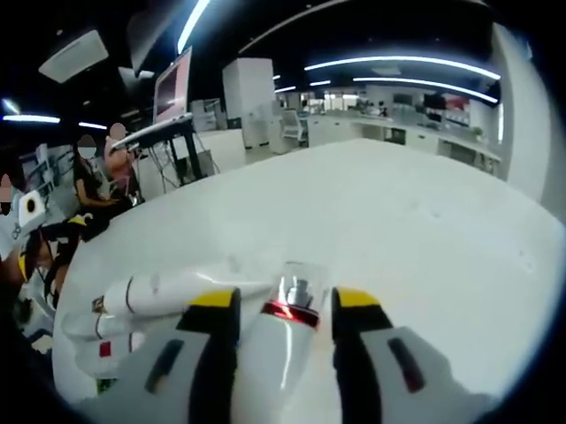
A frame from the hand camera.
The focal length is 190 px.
is the point at (290, 126) closer than 5.5 m to the camera
Yes or no?
Yes.

the table at pixel (424, 239) vs the white pump bottle at pixel (287, 340), which is further away
Answer in a sentence.
Of the table at pixel (424, 239) and the white pump bottle at pixel (287, 340), the more remote from the camera is the table.

please estimate depth for the point at (389, 170)
Answer in a sentence.
The distance from the camera to the point at (389, 170) is 0.40 m.

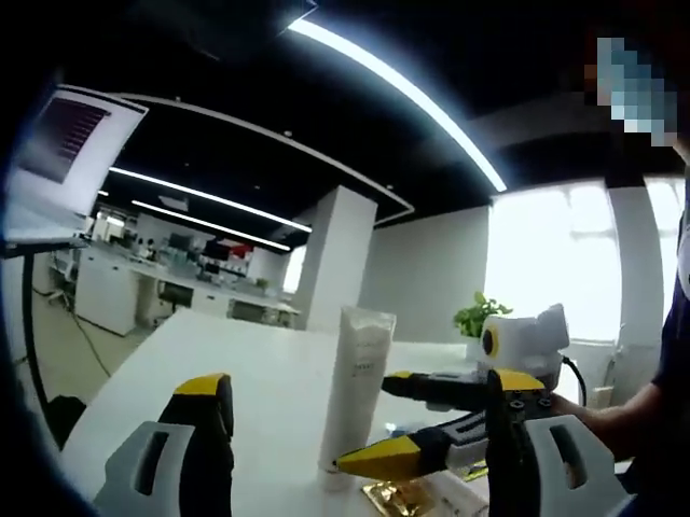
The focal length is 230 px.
is the point at (177, 324) closer than 0.2 m to the camera
Yes or no?
No.

the white squeeze tube at pixel (362, 355) vs the white table at pixel (247, 378), which is further away
Answer in a sentence.
Of the white squeeze tube at pixel (362, 355) and the white table at pixel (247, 378), the more remote from the camera is the white table.

please estimate depth for the point at (480, 324)
Answer in a sentence.
The distance from the camera to the point at (480, 324) is 1.01 m.

